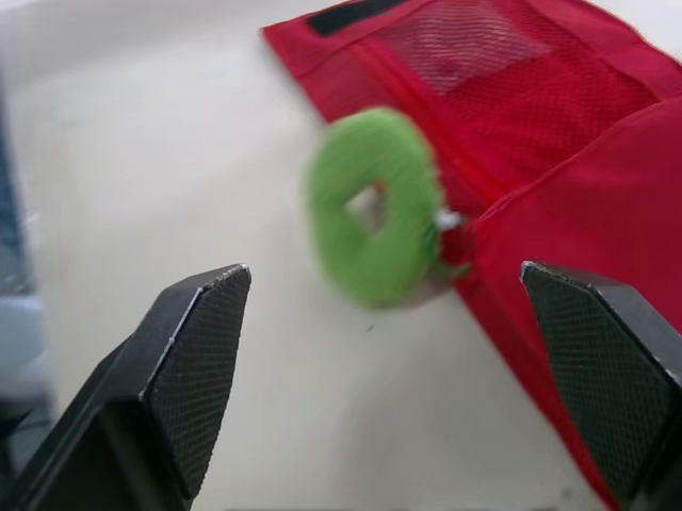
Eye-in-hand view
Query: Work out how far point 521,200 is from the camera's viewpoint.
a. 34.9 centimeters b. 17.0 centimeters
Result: b.
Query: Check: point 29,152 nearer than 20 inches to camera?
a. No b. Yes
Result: b.
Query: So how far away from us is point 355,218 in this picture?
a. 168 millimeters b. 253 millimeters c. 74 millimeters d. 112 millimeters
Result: a.
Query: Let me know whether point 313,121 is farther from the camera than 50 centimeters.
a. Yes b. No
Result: b.
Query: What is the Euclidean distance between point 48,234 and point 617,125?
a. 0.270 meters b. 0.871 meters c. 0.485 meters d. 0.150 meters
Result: a.
